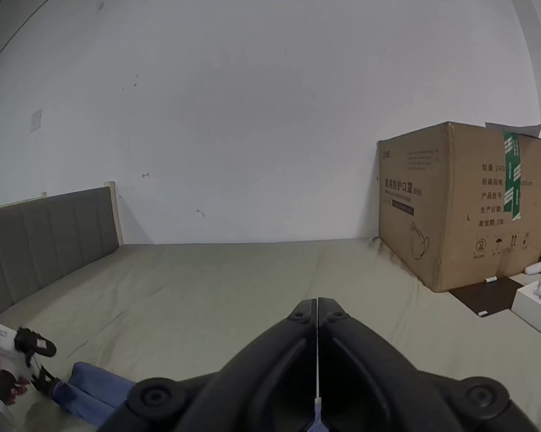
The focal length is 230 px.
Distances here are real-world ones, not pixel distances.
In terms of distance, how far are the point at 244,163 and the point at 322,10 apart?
95.8 centimetres

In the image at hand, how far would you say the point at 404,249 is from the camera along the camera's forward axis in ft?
2.568

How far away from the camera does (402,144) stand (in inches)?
30.05

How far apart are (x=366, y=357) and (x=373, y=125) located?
1.192 meters

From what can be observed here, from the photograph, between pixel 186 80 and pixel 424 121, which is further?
pixel 186 80

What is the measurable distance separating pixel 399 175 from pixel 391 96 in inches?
19.83

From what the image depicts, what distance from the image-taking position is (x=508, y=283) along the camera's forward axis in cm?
45.3

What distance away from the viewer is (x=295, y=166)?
3.676 ft

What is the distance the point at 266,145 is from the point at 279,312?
79.8 cm

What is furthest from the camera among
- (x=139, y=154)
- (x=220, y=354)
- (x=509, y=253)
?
(x=139, y=154)

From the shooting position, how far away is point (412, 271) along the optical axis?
0.708 metres

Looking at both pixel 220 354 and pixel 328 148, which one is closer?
pixel 220 354

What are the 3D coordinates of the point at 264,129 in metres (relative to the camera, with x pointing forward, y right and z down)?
(1.100, -0.038, -0.423)

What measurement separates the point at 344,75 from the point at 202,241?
114.6cm

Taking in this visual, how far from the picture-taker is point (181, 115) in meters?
1.132

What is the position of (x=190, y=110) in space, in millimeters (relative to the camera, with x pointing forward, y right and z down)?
(1121, -438, -542)

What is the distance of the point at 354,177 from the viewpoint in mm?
1097

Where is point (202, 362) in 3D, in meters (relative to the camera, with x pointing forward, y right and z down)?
(0.416, -0.151, 0.298)

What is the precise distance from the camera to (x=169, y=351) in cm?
44.2

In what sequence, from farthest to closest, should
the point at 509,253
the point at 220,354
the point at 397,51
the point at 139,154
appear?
the point at 139,154 > the point at 397,51 > the point at 509,253 > the point at 220,354

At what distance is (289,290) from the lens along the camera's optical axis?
2.280 ft

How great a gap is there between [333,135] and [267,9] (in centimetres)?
83.2
